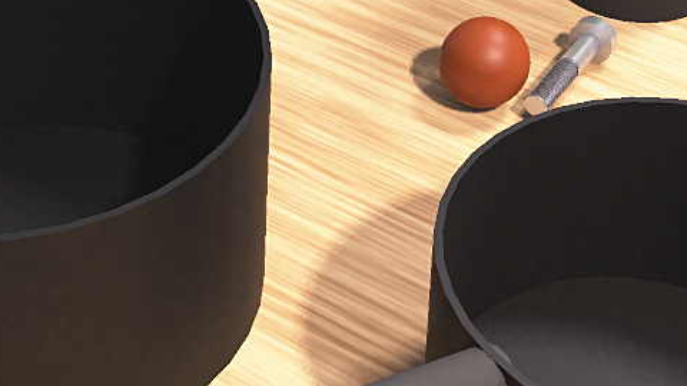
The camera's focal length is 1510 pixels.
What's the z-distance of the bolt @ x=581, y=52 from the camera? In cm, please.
Around 72.7 centimeters.
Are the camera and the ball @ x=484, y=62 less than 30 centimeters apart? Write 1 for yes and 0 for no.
0
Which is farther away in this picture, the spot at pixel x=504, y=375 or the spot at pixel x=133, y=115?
The spot at pixel x=133, y=115.
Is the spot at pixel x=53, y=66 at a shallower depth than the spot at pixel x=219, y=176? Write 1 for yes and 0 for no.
0
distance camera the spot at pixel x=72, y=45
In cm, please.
Around 66.4 centimeters.
